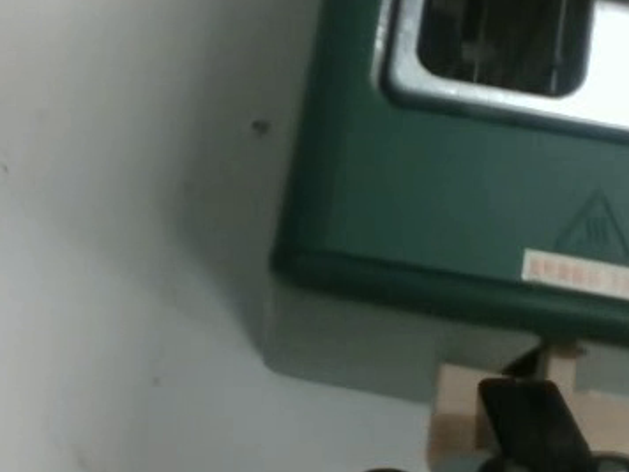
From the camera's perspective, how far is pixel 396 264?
20.8 cm

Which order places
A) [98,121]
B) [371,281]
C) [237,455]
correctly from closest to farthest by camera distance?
[371,281] < [237,455] < [98,121]

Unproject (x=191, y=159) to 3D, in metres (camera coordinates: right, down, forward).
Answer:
(-0.043, -0.027, 0.378)

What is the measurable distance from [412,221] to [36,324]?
0.19 m

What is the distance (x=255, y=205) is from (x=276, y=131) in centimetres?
2.9

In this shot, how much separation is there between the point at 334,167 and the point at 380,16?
0.113 feet

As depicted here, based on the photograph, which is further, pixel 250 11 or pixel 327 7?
pixel 250 11

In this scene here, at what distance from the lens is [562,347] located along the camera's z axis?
21.6 centimetres

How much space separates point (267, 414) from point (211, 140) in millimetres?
99

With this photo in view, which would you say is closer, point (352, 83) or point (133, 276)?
point (352, 83)

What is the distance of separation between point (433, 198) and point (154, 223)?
0.18 m

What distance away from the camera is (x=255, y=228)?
14.67 inches

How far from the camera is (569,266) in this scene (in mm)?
208

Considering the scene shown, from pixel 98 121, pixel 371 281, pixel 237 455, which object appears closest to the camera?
pixel 371 281

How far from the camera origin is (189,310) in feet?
1.20

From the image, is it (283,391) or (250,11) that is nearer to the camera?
(283,391)

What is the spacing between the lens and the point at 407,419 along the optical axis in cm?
35.7

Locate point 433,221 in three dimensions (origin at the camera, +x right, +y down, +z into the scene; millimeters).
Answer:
(23, -3, 209)

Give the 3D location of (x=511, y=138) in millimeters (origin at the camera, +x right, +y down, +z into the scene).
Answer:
(40, -20, 214)

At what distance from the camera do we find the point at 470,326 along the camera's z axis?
216mm

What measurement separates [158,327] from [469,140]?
17.8 cm

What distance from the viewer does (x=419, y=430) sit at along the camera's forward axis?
356mm

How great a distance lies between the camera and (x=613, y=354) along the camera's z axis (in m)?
0.22
